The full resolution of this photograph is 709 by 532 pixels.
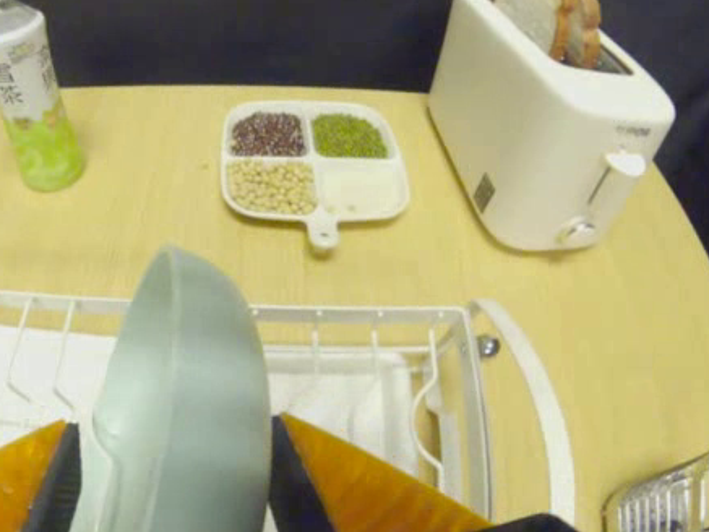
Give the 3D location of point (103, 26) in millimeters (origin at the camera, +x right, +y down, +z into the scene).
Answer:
(-284, -335, 514)

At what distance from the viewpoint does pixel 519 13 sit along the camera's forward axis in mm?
387

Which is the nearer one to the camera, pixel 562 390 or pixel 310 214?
pixel 562 390

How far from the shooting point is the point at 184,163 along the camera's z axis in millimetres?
468

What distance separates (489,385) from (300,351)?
0.474ft

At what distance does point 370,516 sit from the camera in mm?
98

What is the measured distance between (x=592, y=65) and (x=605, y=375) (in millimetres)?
275

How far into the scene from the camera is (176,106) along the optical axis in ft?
1.75

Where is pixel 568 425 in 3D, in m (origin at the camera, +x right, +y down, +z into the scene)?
(0.173, 0.135, 0.354)

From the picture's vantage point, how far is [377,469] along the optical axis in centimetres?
12.1

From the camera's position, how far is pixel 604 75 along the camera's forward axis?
35.1 cm

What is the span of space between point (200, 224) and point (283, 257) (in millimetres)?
77

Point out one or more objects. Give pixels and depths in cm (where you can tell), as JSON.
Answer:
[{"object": "white toaster", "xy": [541, 130], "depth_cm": 35.2}, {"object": "pale green plate", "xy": [166, 471]}, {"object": "drink bottle", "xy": [25, 85], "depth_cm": 30.9}, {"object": "wooden tabletop", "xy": [159, 235]}, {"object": "small clear basket", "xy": [687, 508]}]

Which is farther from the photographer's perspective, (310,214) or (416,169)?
(416,169)

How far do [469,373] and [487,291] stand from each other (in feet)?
0.49

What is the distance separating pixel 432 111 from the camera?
0.55 m

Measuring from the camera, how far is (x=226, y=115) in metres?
0.53

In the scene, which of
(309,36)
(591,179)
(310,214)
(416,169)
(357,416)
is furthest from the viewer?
(309,36)
